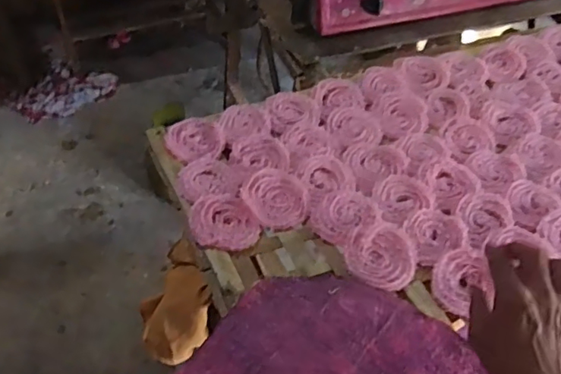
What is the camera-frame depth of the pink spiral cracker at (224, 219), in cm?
60.3
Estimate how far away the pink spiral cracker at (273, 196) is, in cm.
63.2
